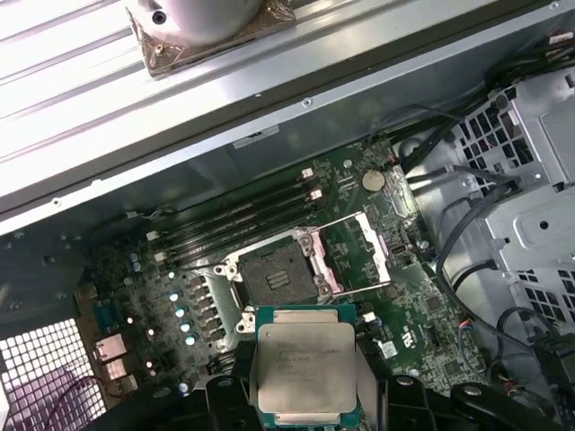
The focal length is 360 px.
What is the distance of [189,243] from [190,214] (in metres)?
0.03

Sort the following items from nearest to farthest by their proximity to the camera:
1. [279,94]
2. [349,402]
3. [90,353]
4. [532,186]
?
[349,402] → [279,94] → [532,186] → [90,353]

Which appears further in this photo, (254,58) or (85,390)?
(254,58)

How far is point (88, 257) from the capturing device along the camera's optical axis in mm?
328

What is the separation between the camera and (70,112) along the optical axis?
0.36 m

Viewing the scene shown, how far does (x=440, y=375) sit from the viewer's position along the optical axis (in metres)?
0.31

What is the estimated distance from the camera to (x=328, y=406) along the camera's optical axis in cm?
15.2

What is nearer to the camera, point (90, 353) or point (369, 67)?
point (369, 67)

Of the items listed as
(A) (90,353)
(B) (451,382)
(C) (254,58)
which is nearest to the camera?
(A) (90,353)

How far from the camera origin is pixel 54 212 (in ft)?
0.59

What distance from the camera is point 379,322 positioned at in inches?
12.14

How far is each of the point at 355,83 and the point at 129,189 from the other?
0.15m

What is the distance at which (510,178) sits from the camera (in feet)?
0.87

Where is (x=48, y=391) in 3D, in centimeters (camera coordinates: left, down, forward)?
(15.8, 11.4, 23.5)

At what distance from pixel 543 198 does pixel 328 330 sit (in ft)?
0.62

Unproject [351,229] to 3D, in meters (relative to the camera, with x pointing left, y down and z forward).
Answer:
(-0.060, 0.009, 0.325)

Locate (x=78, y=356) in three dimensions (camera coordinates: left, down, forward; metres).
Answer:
(0.161, 0.107, 0.276)

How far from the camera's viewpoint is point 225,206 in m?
0.33

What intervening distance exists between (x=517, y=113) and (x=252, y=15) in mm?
255

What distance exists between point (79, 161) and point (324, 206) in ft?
0.81

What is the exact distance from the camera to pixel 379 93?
0.22 metres

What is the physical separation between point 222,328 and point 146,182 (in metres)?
0.15

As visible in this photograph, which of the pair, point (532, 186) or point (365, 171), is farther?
point (365, 171)
